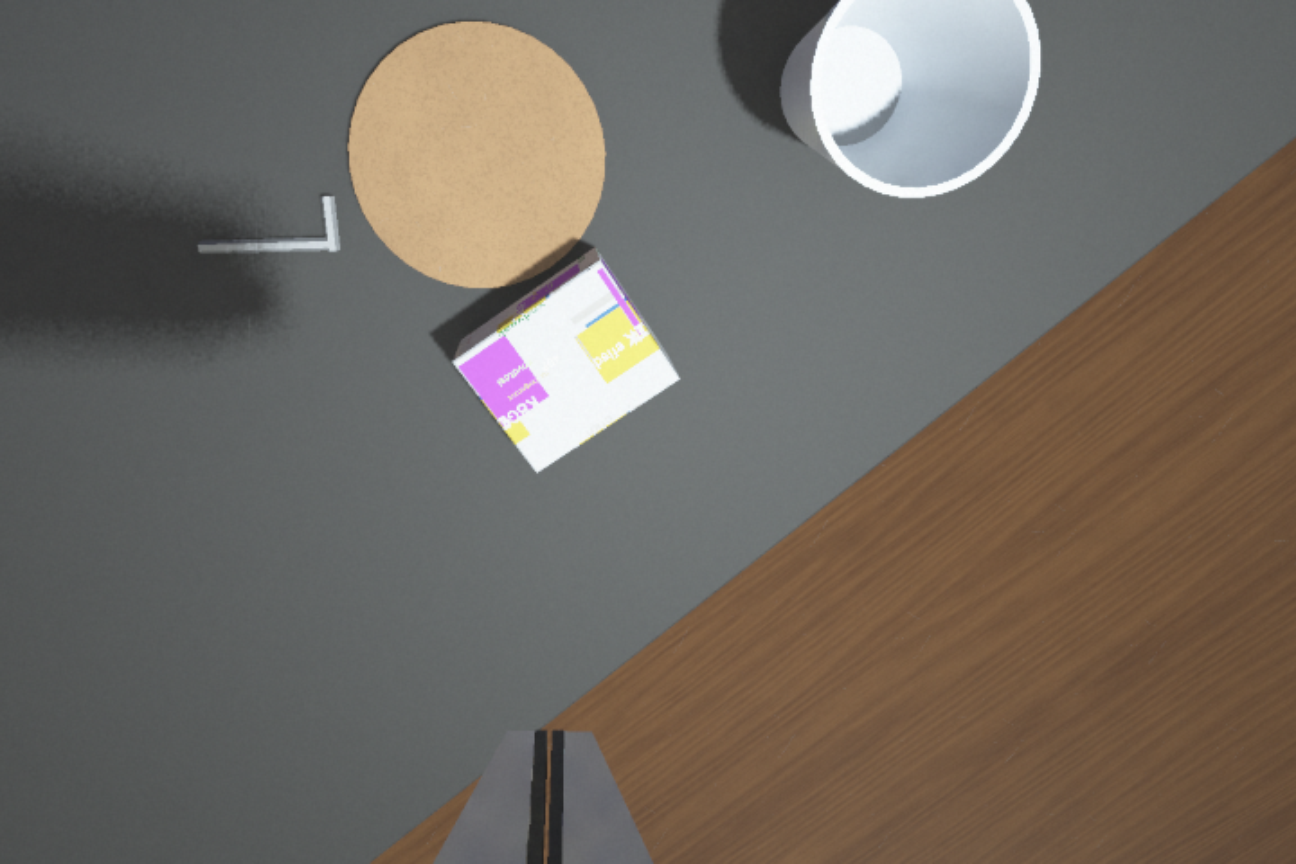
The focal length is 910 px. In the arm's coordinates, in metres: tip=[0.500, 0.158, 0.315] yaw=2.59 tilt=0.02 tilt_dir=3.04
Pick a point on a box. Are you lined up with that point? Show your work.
Box: at (566, 360)
Going straight down, the gripper lands at: (551, 379)
Error right in the image ≈ 0.005 m
Error up in the image ≈ 0.007 m
Image right, in the arm's axes = (cos(yaw), sin(yaw)) = (cos(2.59), sin(2.59)) = (-0.852, 0.524)
Image up, in the arm's axes = (-sin(yaw), cos(yaw)) = (-0.524, -0.852)
Move = error right * image right + error up * image up = 0.005 * (-0.852, 0.524) + 0.007 * (-0.524, -0.852) = (-0.008, -0.003) m
New position = tip + move = (0.500, 0.158) + (-0.008, -0.003) = (0.492, 0.155) m
Length of the move = sqrt((-0.008)^2 + (-0.003)^2) = 0.009 m
Lined up (within 0.02 m)? 0.009 < 0.02, so yes
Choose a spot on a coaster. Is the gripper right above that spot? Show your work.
Coaster: at (477, 153)
Going straight down, the gripper lands at: (551, 379)
Error right in the image ≈ -0.031 m
Error up in the image ≈ 0.082 m
Image right, in the arm's axes = (cos(yaw), sin(yaw)) = (cos(2.59), sin(2.59)) = (-0.852, 0.524)
Image up, in the arm's axes = (-sin(yaw), cos(yaw)) = (-0.524, -0.852)
Move = error right * image right + error up * image up = -0.031 * (-0.852, 0.524) + 0.082 * (-0.524, -0.852) = (-0.017, -0.086) m
New position = tip + move = (0.500, 0.158) + (-0.017, -0.086) = (0.483, 0.072) m
Length of the move = sqrt((-0.017)^2 + (-0.086)^2) = 0.088 m
Lined up (within 0.02 m)? 0.088 >= 0.02, so no
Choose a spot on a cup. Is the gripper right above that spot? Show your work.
Cup: at (913, 89)
Going straight down, the gripper lands at: (551, 379)
Error right in the image ≈ 0.137 m
Error up in the image ≈ 0.111 m
Image right, in the arm's axes = (cos(yaw), sin(yaw)) = (cos(2.59), sin(2.59)) = (-0.852, 0.524)
Image up, in the arm's axes = (-sin(yaw), cos(yaw)) = (-0.524, -0.852)
Move = error right * image right + error up * image up = 0.137 * (-0.852, 0.524) + 0.111 * (-0.524, -0.852) = (-0.175, -0.023) m
New position = tip + move = (0.500, 0.158) + (-0.175, -0.023) = (0.325, 0.135) m
Length of the move = sqrt((-0.175)^2 + (-0.023)^2) = 0.177 m
Lined up (within 0.02 m)? 0.177 >= 0.02, so no
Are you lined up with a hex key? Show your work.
Hex key: at (283, 242)
Going straight down, the gripper lands at: (551, 379)
Error right in the image ≈ -0.109 m
Error up in the image ≈ 0.046 m
Image right, in the arm's axes = (cos(yaw), sin(yaw)) = (cos(2.59), sin(2.59)) = (-0.852, 0.524)
Image up, in the arm's axes = (-sin(yaw), cos(yaw)) = (-0.524, -0.852)
Move = error right * image right + error up * image up = -0.109 * (-0.852, 0.524) + 0.046 * (-0.524, -0.852) = (0.069, -0.096) m
New position = tip + move = (0.500, 0.158) + (0.069, -0.096) = (0.569, 0.062) m
Length of the move = sqrt(0.069^2 + (-0.096)^2) = 0.118 m
Lined up (within 0.02 m)? 0.118 >= 0.02, so no
